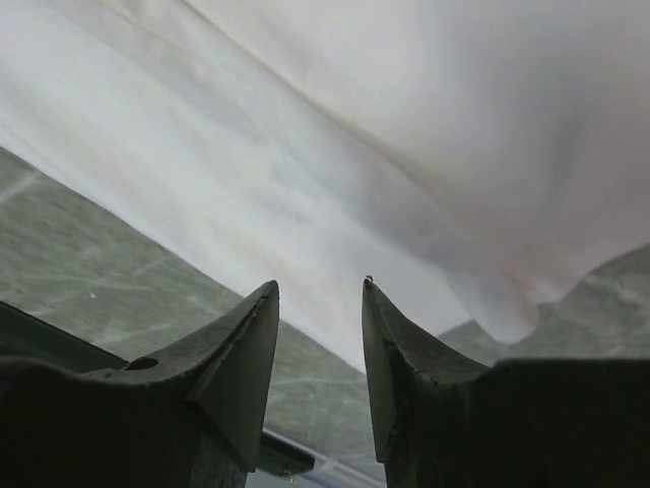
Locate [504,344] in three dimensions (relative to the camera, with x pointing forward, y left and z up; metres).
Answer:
(0.241, -0.104, -0.062)

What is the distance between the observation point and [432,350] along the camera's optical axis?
0.277 ft

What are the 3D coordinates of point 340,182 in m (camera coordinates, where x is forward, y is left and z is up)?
(0.180, -0.003, 0.027)

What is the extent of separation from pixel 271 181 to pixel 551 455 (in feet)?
0.553

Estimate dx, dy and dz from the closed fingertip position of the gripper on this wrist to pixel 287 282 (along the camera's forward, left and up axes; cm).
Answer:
(8.4, 2.1, -0.5)

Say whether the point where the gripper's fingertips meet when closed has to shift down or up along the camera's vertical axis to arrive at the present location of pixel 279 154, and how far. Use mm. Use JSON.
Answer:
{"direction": "up", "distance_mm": 57}

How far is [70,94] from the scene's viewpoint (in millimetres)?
171

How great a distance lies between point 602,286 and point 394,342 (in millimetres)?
163

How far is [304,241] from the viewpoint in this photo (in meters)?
0.209

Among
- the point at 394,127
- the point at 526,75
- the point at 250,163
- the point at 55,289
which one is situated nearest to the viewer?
the point at 526,75

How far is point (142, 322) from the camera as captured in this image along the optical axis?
290mm

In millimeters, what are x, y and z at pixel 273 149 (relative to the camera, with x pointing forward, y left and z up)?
(174, 26, 40)

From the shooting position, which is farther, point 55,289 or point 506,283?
point 55,289

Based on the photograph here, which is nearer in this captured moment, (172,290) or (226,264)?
(226,264)

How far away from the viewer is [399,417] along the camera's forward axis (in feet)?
0.214

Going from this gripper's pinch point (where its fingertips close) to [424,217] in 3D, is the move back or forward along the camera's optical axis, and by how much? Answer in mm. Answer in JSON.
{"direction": "forward", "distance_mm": 37}

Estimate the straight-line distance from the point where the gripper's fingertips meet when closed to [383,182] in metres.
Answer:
0.059

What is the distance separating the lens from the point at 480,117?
0.493 ft

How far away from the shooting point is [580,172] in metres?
0.159

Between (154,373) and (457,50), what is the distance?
0.133 m

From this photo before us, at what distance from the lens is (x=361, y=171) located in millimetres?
175

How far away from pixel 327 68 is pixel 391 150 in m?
0.042

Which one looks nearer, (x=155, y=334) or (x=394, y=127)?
(x=394, y=127)

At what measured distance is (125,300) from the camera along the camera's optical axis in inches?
10.75

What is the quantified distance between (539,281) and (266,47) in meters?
0.168

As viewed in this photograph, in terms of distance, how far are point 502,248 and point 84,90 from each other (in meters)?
0.200

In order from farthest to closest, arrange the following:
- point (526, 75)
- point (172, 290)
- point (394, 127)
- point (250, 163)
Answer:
point (172, 290) → point (250, 163) → point (394, 127) → point (526, 75)
